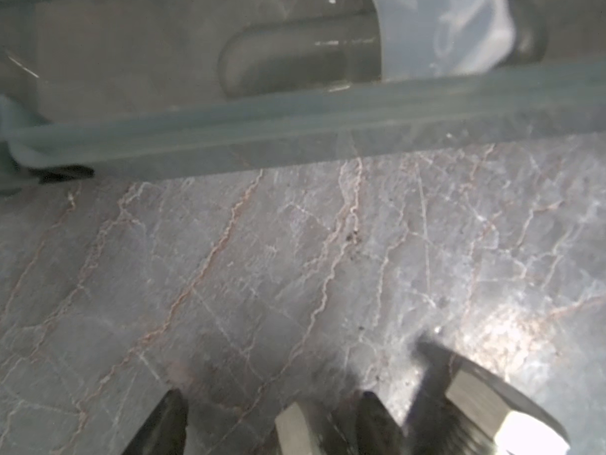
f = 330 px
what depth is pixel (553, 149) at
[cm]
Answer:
10.1 cm
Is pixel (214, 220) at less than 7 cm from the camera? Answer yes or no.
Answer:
no
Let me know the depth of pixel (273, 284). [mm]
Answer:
97 mm
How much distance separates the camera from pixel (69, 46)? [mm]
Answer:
91 mm
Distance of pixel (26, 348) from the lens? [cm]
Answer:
9.3 cm
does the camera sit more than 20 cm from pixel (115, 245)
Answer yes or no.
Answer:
no
